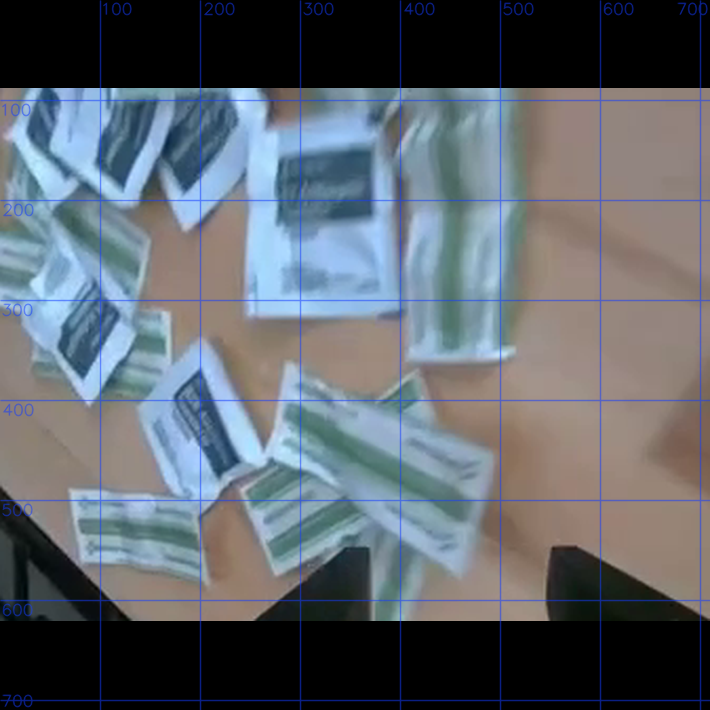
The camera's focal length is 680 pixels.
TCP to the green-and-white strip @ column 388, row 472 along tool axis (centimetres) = 9
